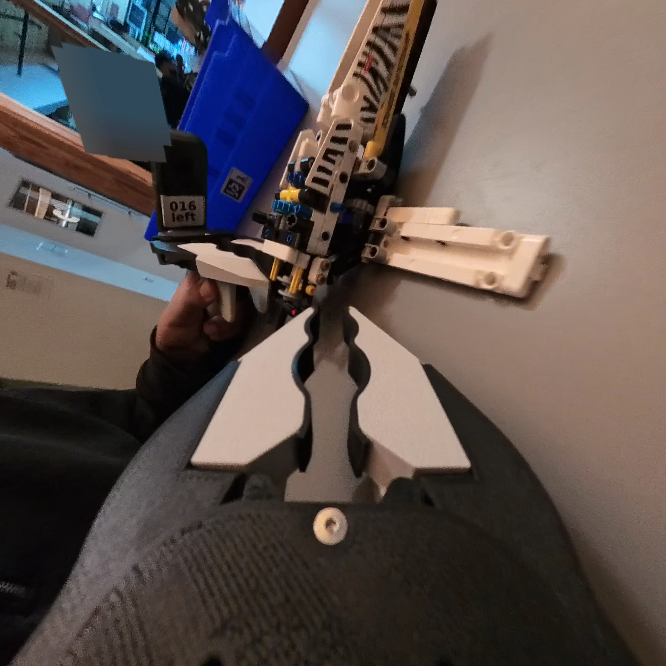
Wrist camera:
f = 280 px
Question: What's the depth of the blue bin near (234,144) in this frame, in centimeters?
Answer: Around 33.9 cm.

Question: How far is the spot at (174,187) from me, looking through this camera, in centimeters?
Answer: About 25.5 cm.

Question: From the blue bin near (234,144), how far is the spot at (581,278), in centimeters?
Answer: Best guess: 38.0 cm.

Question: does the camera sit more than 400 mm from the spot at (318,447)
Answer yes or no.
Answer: No.

